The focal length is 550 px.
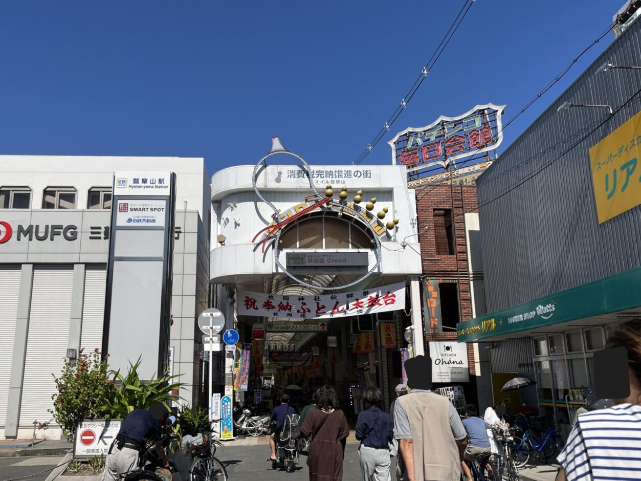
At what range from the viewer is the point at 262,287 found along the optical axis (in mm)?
25491

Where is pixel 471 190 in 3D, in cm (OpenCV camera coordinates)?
(670, -224, 2437)

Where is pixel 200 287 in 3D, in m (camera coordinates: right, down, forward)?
(-4.99, 1.95, 22.83)

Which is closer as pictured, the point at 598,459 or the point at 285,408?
the point at 598,459

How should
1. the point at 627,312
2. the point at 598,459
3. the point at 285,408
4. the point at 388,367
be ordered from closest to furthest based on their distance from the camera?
1. the point at 598,459
2. the point at 627,312
3. the point at 285,408
4. the point at 388,367

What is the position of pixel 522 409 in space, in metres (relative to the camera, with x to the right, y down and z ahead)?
(6.25, 5.24, 17.02)

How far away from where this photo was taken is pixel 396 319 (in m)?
24.2

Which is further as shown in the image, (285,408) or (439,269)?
(439,269)

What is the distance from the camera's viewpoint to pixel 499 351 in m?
19.5

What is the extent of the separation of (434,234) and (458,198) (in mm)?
2065

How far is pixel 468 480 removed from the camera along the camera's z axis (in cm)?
923

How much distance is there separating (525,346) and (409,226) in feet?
21.9

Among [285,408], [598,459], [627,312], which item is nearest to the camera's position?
[598,459]

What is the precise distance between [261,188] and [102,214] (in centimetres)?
621

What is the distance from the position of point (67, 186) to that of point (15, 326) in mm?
8898

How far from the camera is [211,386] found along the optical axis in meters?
13.3

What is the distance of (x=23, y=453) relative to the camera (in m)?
17.1

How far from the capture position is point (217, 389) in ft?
86.9

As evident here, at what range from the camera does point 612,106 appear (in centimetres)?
1291

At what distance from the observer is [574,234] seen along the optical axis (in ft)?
47.0

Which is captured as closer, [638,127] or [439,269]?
[638,127]

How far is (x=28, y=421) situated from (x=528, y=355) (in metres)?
17.4

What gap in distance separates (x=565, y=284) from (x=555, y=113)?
15.6 feet
